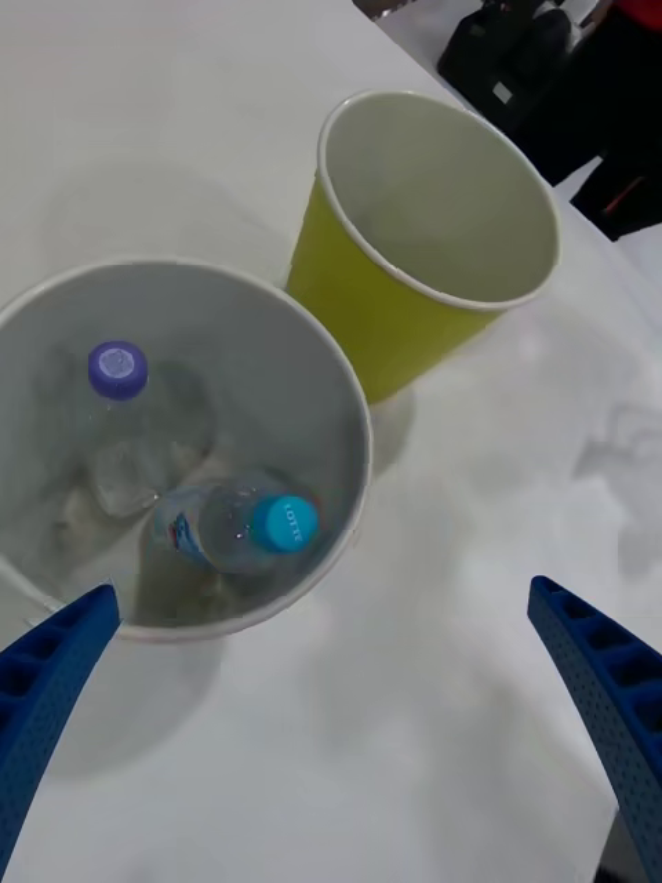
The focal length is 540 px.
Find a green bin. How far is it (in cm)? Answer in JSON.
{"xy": [386, 319], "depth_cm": 40.6}
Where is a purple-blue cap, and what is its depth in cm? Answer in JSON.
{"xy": [117, 369], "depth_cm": 28.6}
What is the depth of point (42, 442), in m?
0.369
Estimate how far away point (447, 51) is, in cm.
216.5
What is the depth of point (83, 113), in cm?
60.3
